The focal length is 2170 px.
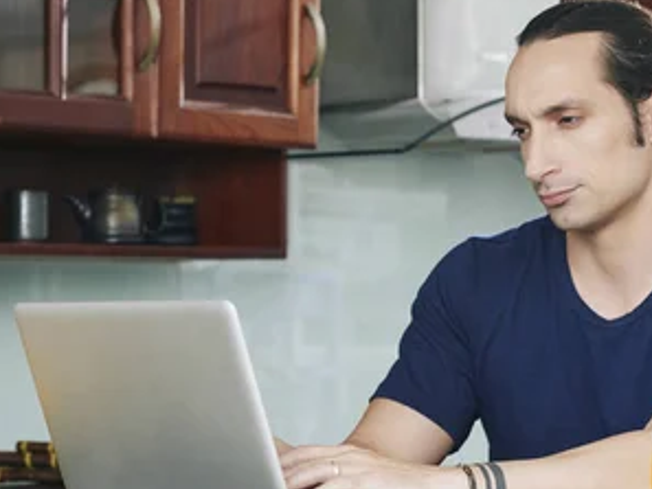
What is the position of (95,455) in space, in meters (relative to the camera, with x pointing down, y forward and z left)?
(0.20, 2.11, 0.22)

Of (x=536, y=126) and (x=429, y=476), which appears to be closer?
(x=429, y=476)

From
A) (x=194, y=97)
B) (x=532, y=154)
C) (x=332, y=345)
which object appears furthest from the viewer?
(x=332, y=345)

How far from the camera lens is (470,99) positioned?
11.9ft

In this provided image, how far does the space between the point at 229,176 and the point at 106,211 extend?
0.85ft

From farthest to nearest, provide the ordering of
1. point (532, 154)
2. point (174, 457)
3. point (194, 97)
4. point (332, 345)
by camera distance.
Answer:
point (332, 345) > point (194, 97) > point (532, 154) > point (174, 457)

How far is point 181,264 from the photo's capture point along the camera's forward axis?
150 inches

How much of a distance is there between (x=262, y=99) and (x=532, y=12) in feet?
2.09

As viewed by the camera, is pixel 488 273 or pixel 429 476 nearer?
pixel 429 476

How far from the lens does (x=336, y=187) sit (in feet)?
13.3

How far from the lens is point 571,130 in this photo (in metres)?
2.54

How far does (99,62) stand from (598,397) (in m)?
1.01

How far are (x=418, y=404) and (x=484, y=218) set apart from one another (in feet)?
5.65

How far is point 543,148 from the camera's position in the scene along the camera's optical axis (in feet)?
8.29

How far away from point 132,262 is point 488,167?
939 mm

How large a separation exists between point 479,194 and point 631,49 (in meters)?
1.74

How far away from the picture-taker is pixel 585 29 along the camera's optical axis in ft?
8.52

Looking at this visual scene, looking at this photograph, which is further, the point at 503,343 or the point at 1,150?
the point at 1,150

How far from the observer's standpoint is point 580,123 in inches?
100

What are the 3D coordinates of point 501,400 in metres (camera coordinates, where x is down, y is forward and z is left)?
(0.19, 2.62, -0.21)

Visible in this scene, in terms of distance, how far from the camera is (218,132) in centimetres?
330

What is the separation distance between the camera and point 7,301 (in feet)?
11.6

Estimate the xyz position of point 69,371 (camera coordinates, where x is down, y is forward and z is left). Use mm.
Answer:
(123, 2102, 247)
